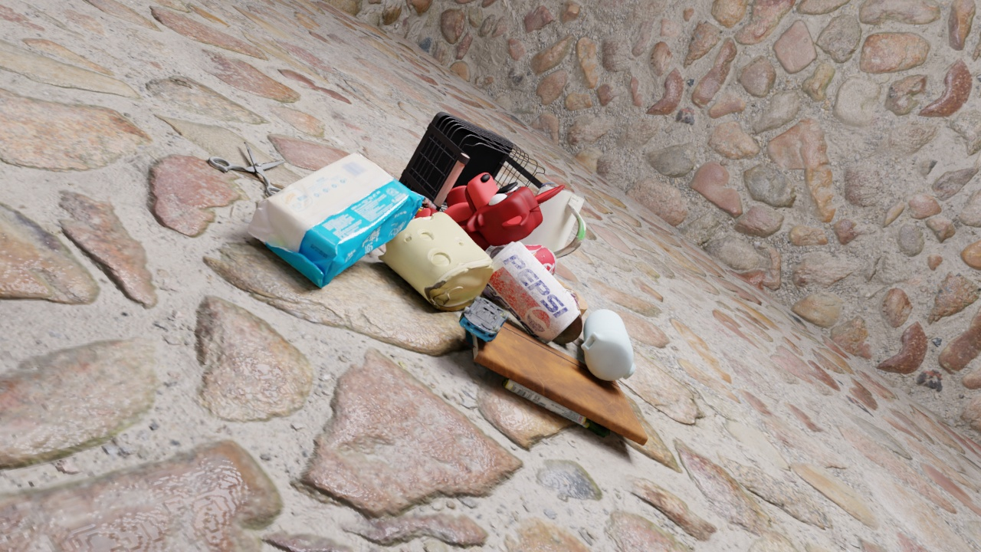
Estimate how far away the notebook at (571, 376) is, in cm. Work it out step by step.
Edges: (473, 339), (641, 424)
True size parallel to the image plane ≈ 24.0 cm
Size in the image = √((641 - 473)² + (424 - 339)²) = 188 px
Focal length ≈ 700 px
Distance from the camera = focal length · true size / size in the image = 700 · 24.0 / 188 = 89.4 cm
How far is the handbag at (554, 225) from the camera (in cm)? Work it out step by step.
Edges: (576, 194), (548, 249)
True size parallel to the image plane ≈ 10.5 cm
Size in the image = √((576 - 548)² + (249 - 194)²) = 62 px
Distance from the camera = focal length · true size / size in the image = 700 · 10.5 / 62 = 118.5 cm
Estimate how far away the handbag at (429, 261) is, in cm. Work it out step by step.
Edges: (406, 225), (480, 294)
True size parallel to the image plane ≈ 13.5 cm
Size in the image = √((480 - 406)² + (294 - 225)²) = 101 px
Distance from the camera = focal length · true size / size in the image = 700 · 13.5 / 101 = 93.6 cm
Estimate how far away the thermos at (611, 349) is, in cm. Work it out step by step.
Edges: (607, 309), (607, 381)
True size parallel to the image plane ≈ 10.3 cm
Size in the image = 381 - 309 = 72 px
Distance from the camera = focal length · true size / size in the image = 700 · 10.3 / 72 = 100.1 cm
